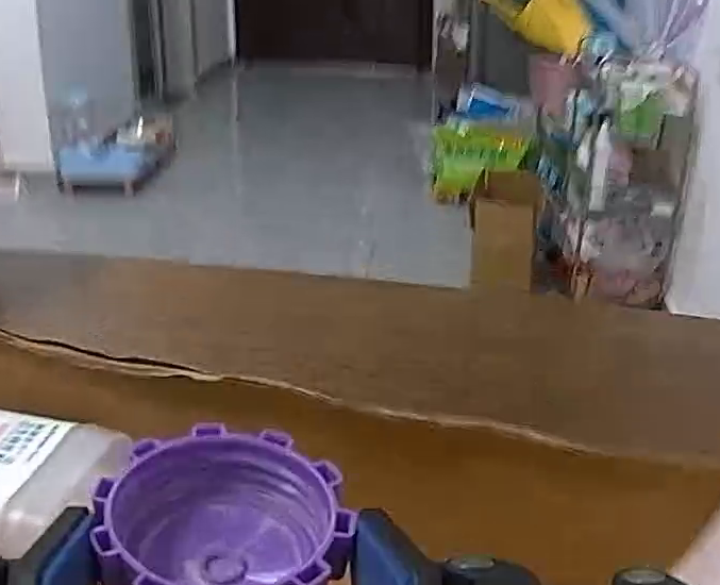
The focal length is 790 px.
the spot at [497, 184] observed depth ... 2127 mm
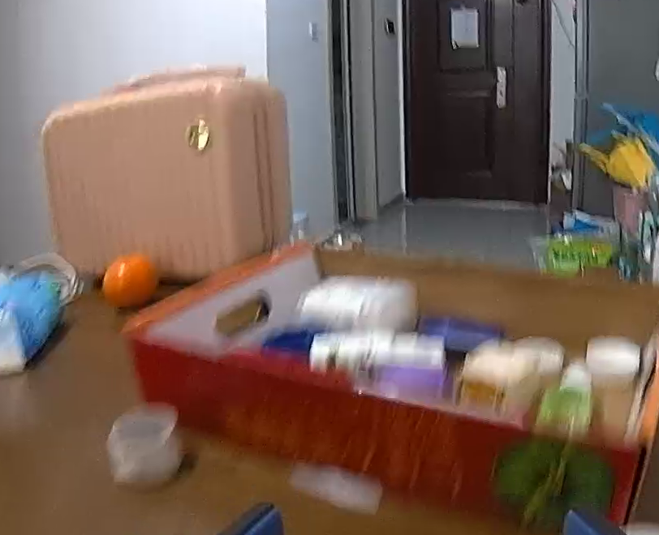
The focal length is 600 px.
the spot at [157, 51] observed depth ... 2962 mm
